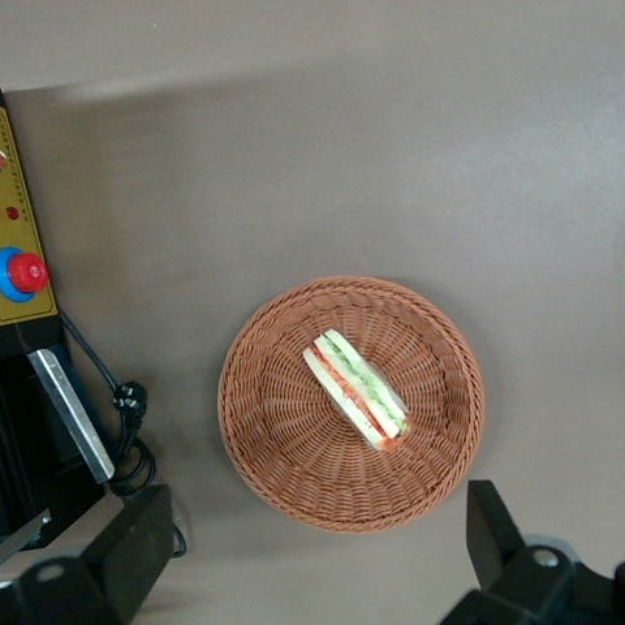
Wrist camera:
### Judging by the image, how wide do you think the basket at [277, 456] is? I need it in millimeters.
287mm.

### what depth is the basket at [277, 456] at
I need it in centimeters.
59.6cm.

